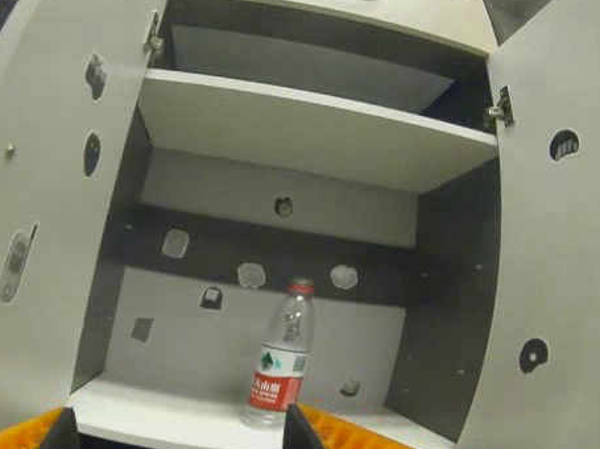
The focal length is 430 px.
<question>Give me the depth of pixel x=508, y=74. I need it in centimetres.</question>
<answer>48.8 cm</answer>
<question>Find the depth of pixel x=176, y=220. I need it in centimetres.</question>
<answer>65.7 cm</answer>
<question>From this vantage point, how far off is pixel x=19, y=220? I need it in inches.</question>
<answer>8.1 in</answer>
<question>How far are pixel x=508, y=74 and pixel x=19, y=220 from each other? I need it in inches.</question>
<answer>22.8 in</answer>
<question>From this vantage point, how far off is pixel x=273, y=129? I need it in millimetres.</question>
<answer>554 mm</answer>
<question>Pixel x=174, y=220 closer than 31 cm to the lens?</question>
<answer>No</answer>
